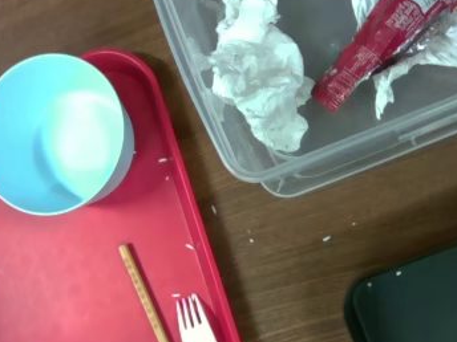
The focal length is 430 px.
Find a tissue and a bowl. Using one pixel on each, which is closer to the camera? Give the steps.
Tissue: at (261, 84), depth ≈ 29.4 cm
Bowl: at (53, 126), depth ≈ 35.8 cm
Depths: 29.4 < 35.8
Closer to the camera: tissue
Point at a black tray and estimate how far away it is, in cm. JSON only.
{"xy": [411, 318], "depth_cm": 31.4}
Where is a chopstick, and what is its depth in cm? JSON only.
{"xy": [142, 292], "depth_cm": 34.3}
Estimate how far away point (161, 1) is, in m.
0.250
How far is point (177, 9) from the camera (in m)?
0.253
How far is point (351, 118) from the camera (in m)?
0.324
